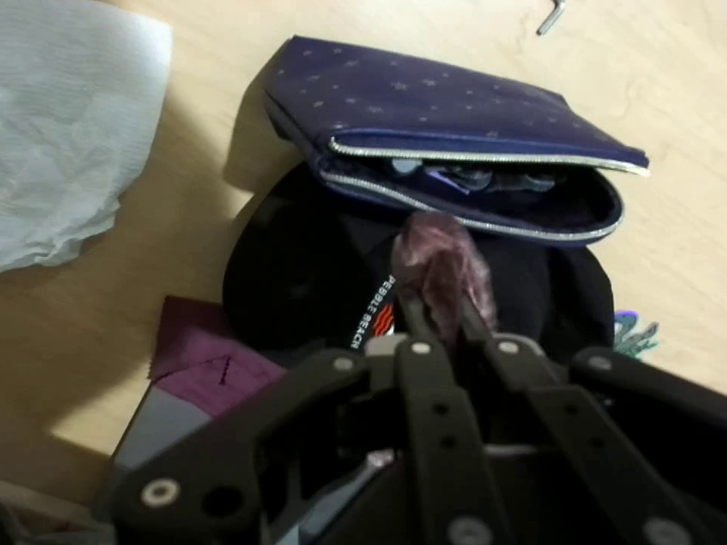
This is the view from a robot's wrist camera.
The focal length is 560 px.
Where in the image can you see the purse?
(438,94)

